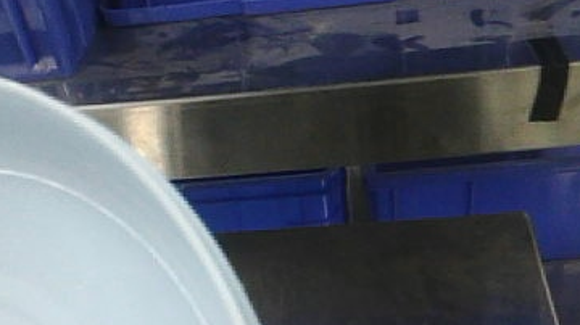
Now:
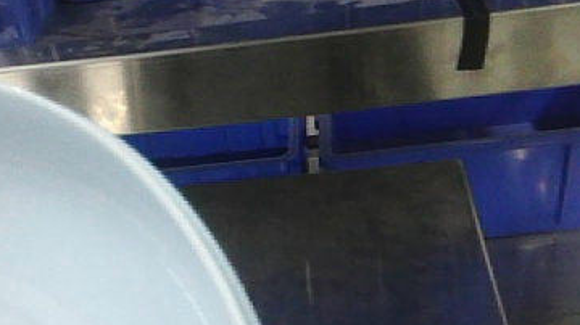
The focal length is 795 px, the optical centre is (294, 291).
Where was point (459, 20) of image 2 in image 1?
[535, 69]
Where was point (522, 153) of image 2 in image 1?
[575, 175]
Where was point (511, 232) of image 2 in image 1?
[558, 255]
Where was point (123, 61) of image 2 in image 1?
[168, 106]
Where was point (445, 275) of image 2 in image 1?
out of view
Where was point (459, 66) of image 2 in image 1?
[532, 117]
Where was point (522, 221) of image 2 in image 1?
[571, 244]
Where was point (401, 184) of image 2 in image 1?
[462, 239]
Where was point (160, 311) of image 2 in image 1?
moved
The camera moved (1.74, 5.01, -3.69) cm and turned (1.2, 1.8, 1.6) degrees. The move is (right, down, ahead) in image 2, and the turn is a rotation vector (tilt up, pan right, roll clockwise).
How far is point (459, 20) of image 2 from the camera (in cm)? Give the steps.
Same point in image 1: (535, 69)
Lens distortion: small
Without the rotation = (535, 69) rotated by (-1.2, -1.8, -1.6) degrees = (501, 83)
Parallax in y = 83 - 20 = 63 px
Pixels from centre = 83 - 291 = -208 px
Depth = (focal length * move down - pixels from centre * move ahead) / parallax = (795 * 5.01 - (-208) * (-3.69)) / 63 = (3982.95 - 767.52) / 63 = 3215.43 / 63 = 51.0 cm
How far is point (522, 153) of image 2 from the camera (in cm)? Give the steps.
Same point in image 1: (575, 175)
Lens distortion: small
Without the rotation = (575, 175) rotated by (-1.2, -1.8, -1.6) degrees = (543, 186)
Parallax in y = 186 - 153 = 33 px
Pixels from centre = 186 - 291 = -105 px
Depth = (focal length * move down - pixels from centre * move ahead) / parallax = (795 * 5.01 - (-105) * (-3.69)) / 33 = (3982.95 - 387.45) / 33 = 3595.5 / 33 = 109.0 cm
